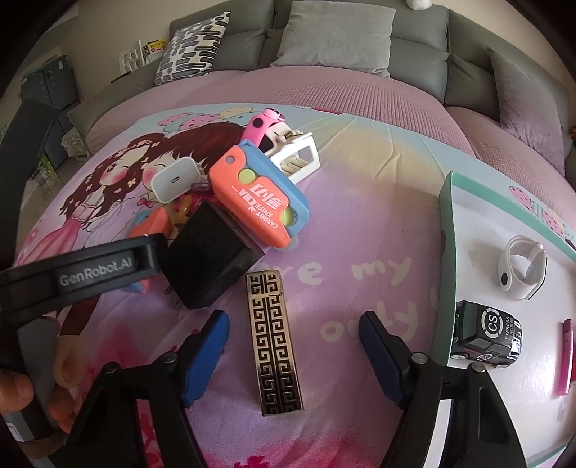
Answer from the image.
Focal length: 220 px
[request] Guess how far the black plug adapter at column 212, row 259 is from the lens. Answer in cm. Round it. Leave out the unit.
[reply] 11
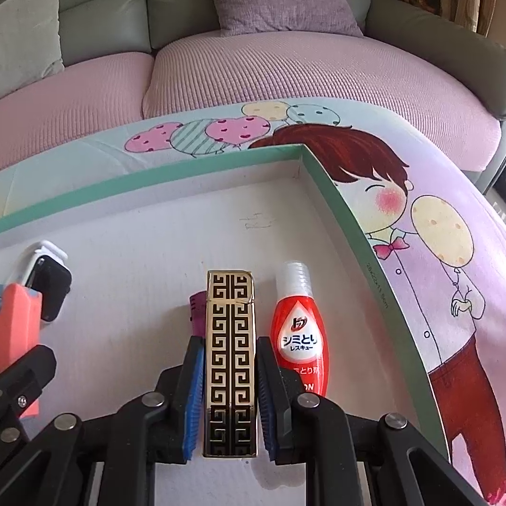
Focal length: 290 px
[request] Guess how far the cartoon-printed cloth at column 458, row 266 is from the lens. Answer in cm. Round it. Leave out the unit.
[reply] 15
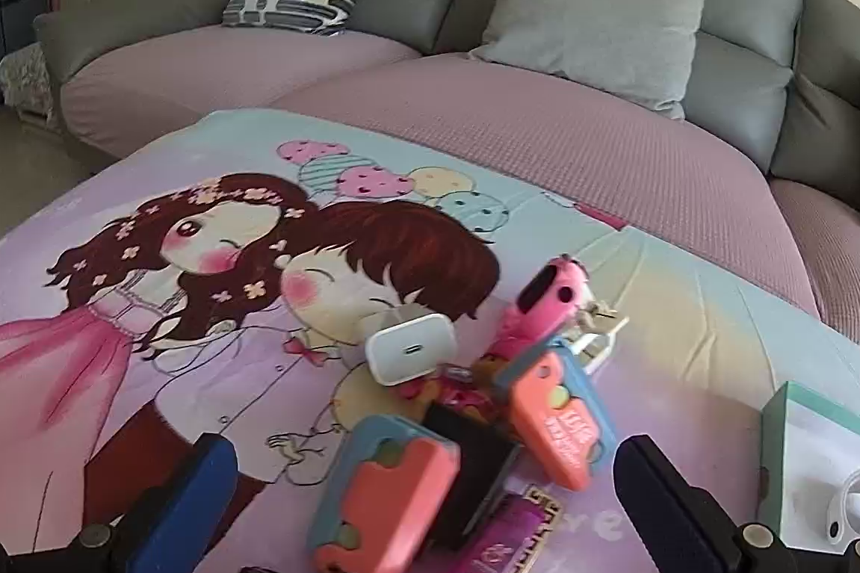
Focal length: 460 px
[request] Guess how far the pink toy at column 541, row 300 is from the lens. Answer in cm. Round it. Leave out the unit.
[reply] 22
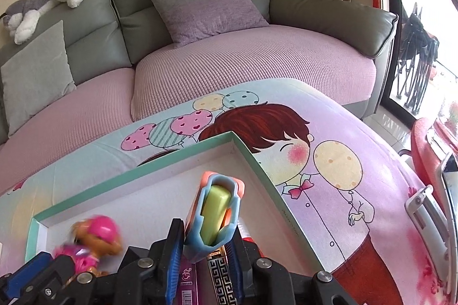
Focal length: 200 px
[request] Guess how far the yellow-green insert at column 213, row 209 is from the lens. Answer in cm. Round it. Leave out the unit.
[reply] 10
